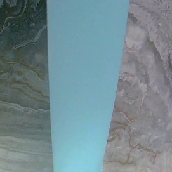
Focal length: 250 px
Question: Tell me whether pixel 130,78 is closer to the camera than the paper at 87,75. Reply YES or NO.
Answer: NO.

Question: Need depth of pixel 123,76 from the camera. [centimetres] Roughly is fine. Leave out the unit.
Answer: 17

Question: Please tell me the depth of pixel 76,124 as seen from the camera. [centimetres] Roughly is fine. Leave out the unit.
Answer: 13

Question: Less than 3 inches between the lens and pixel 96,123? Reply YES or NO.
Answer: NO.

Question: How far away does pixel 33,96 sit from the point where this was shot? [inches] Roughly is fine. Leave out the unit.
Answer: 5

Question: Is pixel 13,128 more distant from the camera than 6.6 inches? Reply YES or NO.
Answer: NO.

